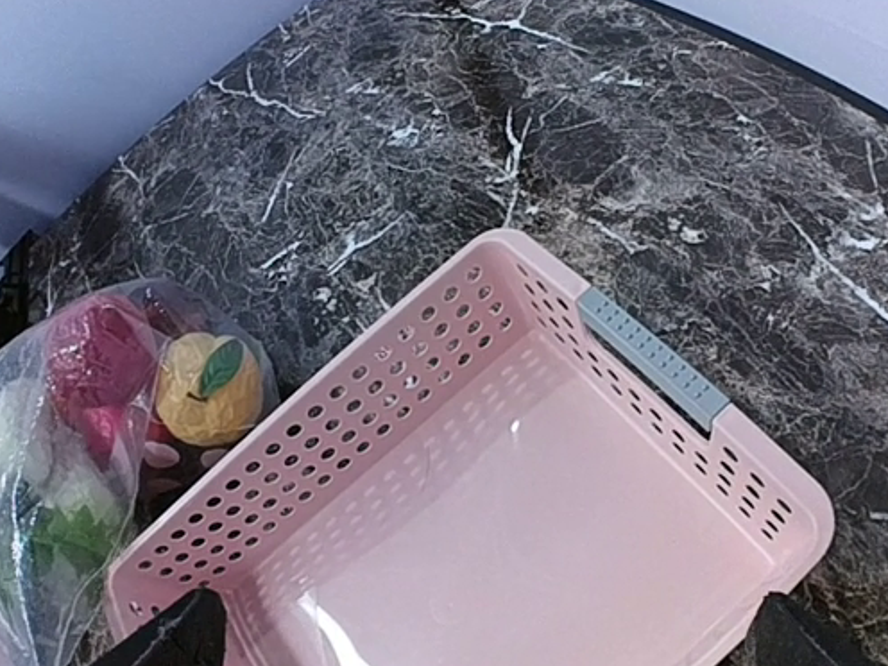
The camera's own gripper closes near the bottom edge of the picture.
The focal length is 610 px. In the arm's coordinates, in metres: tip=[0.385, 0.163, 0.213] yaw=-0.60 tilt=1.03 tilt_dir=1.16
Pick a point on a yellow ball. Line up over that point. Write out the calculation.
Yellow ball: pixel (210, 387)
Where the gripper would land: (618, 653)
Gap right in the image ≈ -0.220 m
Gap up in the image ≈ 0.144 m
Image right, in the arm's axes = (cos(yaw), sin(yaw)) = (cos(-0.60), sin(-0.60)) = (0.825, -0.565)
Image up, in the arm's axes = (-sin(yaw), cos(yaw)) = (0.565, 0.825)
Move = gap right · image right + gap up · image up = -0.220 · (0.825, -0.565) + 0.144 · (0.565, 0.825) = (-0.100, 0.243) m
Target = tip + move = (0.385, 0.163) + (-0.100, 0.243) = (0.285, 0.406) m
Distance to move = √((-0.100)² + 0.243²) = 0.263 m
Lined up before moving (within 0.02 m)? 0.263 ≥ 0.02, so no
